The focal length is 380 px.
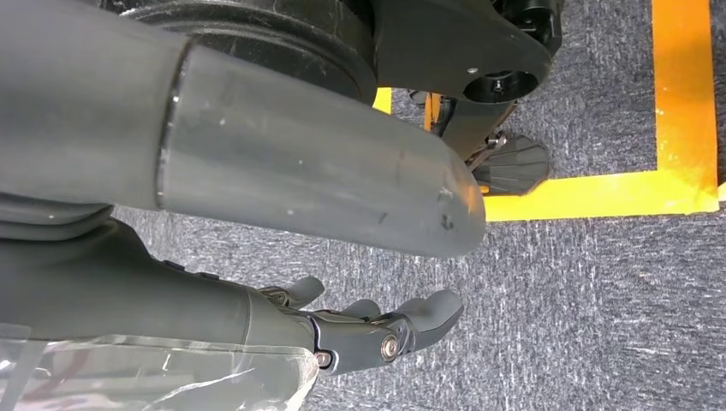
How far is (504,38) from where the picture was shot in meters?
0.201

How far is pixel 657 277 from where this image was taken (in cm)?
46.1

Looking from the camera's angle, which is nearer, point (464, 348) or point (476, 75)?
point (476, 75)

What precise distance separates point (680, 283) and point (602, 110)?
235 millimetres

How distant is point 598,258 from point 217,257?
0.753m

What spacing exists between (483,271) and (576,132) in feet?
0.771

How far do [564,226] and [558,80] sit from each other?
20.9cm

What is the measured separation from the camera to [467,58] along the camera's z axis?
219mm

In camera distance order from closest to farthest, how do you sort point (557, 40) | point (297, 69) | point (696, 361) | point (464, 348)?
point (297, 69) < point (557, 40) < point (696, 361) < point (464, 348)

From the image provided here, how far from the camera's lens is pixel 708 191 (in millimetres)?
444

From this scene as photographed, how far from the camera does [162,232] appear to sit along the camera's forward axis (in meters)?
1.016

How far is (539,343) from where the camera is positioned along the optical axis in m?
0.520

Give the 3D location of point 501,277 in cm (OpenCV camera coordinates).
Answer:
(20.1, 10.6, 55.8)

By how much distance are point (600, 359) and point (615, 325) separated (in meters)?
0.047

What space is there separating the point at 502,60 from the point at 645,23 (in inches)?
16.82

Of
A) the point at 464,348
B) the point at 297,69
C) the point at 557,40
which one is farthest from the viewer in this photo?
the point at 464,348

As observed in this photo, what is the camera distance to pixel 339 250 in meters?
0.708

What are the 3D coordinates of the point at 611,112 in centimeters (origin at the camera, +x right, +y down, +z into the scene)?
(33.1, -12.3, 50.7)

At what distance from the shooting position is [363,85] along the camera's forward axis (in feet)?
0.540

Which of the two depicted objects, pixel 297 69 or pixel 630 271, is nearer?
pixel 297 69

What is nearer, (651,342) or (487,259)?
(651,342)

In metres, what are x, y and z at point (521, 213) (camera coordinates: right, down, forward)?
(0.229, 0.013, 0.553)

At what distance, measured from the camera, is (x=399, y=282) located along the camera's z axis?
0.637m
